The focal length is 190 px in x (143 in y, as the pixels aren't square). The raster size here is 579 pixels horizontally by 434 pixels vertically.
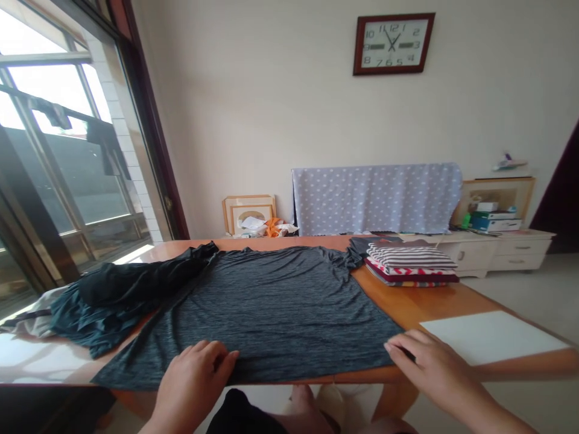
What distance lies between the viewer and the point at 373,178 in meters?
1.58

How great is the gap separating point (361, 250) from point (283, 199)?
1.03 meters

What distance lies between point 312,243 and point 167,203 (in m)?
1.22

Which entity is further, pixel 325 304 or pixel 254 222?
pixel 254 222

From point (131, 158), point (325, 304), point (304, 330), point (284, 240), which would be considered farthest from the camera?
point (131, 158)

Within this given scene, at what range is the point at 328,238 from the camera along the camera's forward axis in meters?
0.96

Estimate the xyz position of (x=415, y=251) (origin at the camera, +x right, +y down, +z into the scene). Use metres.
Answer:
(0.363, 0.134, 0.584)

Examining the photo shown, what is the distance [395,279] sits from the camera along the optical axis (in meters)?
0.56

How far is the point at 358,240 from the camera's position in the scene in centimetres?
80.8

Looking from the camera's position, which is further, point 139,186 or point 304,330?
point 139,186

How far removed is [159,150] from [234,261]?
4.095ft

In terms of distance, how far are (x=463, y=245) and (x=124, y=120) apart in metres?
2.88

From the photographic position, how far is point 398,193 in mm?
1646

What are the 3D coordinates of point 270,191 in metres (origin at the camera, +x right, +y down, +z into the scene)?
(-0.169, -0.293, 1.706)

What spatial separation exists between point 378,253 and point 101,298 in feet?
2.52

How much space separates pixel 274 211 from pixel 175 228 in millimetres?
873

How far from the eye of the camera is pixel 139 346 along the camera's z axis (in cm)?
35.9

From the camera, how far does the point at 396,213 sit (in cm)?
169.5

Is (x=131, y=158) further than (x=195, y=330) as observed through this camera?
Yes

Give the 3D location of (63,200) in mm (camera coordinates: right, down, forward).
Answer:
(-2810, -266, 2200)

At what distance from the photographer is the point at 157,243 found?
1.64 meters

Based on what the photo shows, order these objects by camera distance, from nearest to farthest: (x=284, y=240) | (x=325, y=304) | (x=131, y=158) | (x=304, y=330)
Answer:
(x=304, y=330) < (x=325, y=304) < (x=284, y=240) < (x=131, y=158)

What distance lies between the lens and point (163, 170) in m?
1.38
